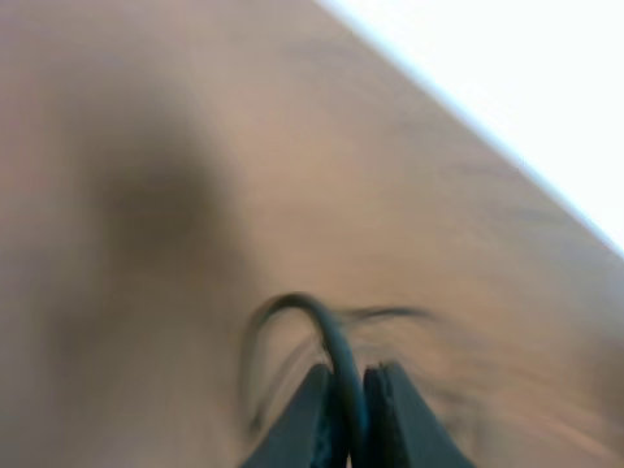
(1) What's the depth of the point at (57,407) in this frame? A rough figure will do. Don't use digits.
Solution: Seven inches.
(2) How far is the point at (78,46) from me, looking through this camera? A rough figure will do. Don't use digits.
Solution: Nine inches.
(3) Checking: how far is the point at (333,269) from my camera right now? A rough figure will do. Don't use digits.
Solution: Eleven inches.
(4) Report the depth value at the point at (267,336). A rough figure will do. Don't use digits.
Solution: Ten inches.
